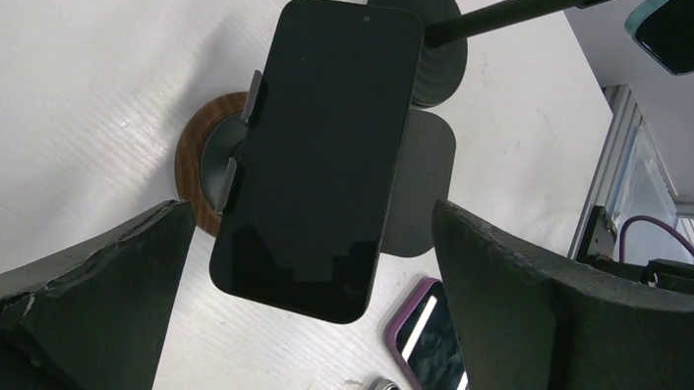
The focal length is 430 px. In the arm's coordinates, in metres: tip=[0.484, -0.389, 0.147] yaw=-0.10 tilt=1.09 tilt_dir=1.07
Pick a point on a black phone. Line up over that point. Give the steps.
Black phone: pixel (297, 243)
Going straight down, the gripper lands at: (239, 207)
Error right in the picture ≈ 0.019 m
Error up in the picture ≈ -0.015 m
Picture right, in the arm's axes = (cos(yaw), sin(yaw)) = (cos(-0.10), sin(-0.10)) = (0.995, -0.100)
Picture up, in the arm's axes = (-sin(yaw), cos(yaw)) = (0.100, 0.995)
Move = error right * picture right + error up * picture up = 0.019 * (0.995, -0.100) + (-0.015) * (0.100, 0.995) = (0.017, -0.017) m
Goal = tip + move = (0.484, -0.389) + (0.017, -0.017) = (0.501, -0.406) m
Distance to move = sqrt(0.017^2 + (-0.017)^2) = 0.024 m
Lined up before the move (within 0.02 m)? 0.024 >= 0.02, so no
